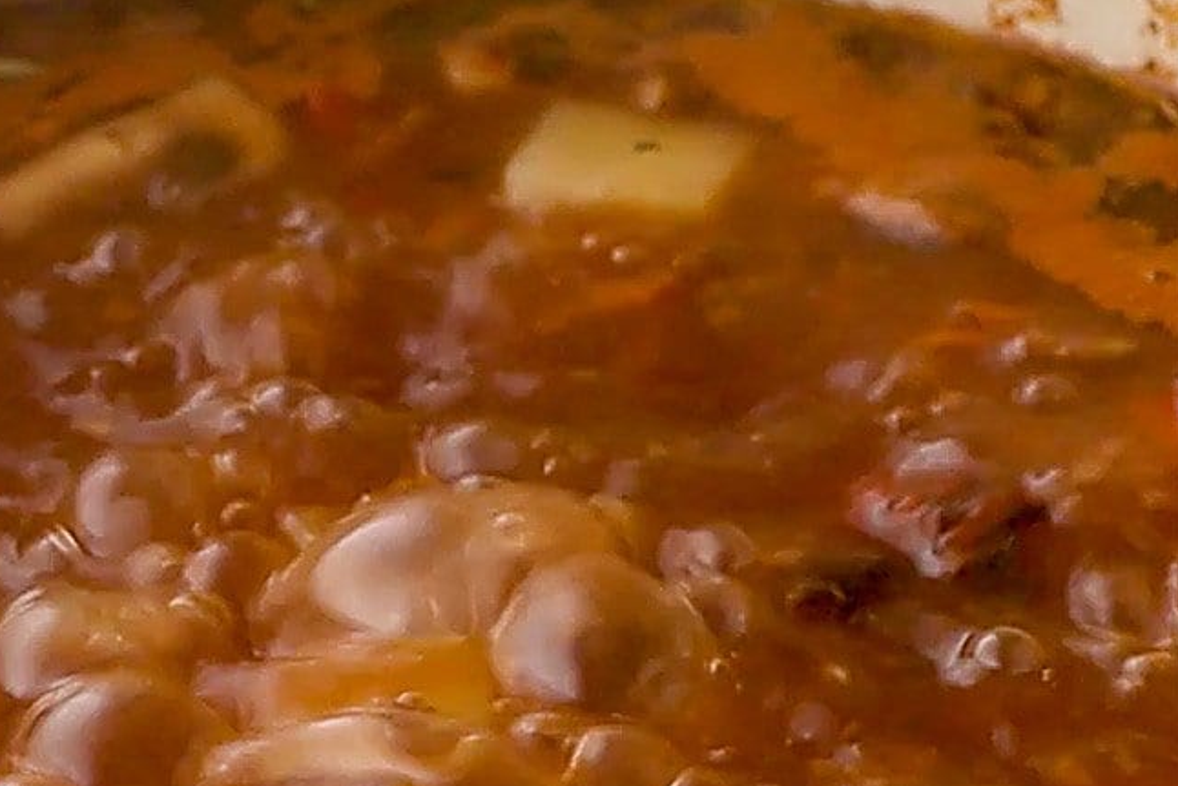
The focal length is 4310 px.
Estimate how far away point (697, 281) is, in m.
0.493
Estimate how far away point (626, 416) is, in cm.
47.1
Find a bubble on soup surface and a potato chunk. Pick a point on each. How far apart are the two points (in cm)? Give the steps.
Bubble on soup surface: at (434, 558), depth ≈ 43.7 cm
Potato chunk: at (132, 152), depth ≈ 51.2 cm
Difference in the image plane ≈ 5.6 cm
Depth difference = 51.2 − 43.7 = 7.5 cm
Total distance = √(difference in the image plane² + depth difference²) = √(5.6² + 7.5²) = 9.4 cm
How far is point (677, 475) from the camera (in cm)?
46.1
